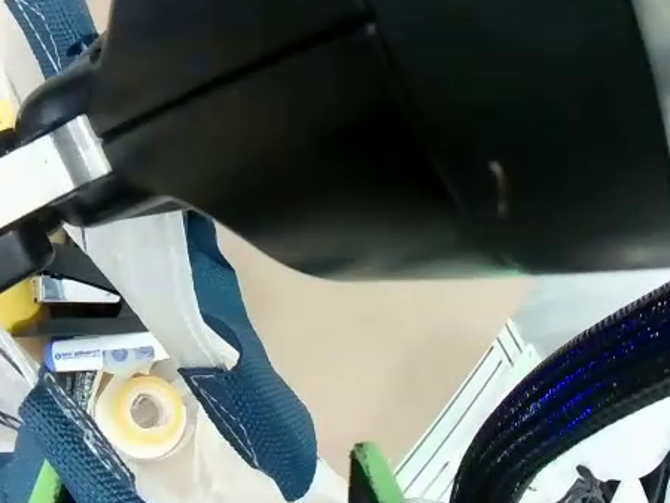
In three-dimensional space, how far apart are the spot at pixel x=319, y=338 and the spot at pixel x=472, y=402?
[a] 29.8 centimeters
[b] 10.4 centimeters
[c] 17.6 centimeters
[c]
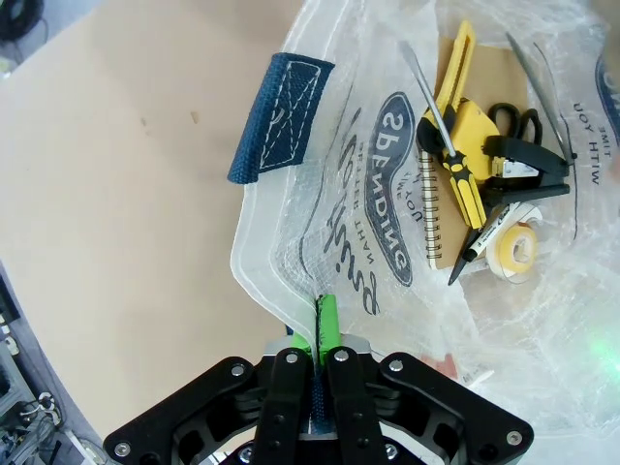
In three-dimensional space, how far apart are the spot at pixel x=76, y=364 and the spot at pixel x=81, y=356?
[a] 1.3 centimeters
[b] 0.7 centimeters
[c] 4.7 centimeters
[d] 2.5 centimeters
[d]
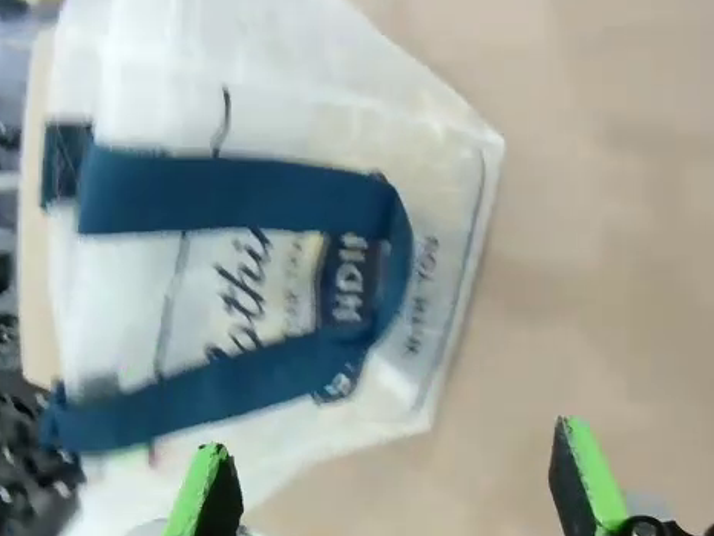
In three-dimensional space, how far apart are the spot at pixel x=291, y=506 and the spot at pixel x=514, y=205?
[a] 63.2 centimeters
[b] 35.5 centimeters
[b]
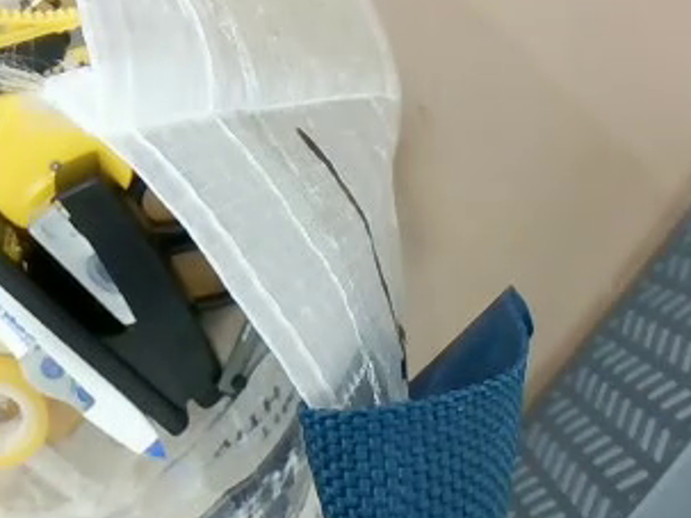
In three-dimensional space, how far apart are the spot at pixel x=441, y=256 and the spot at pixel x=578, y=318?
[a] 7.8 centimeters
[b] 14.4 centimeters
[a]
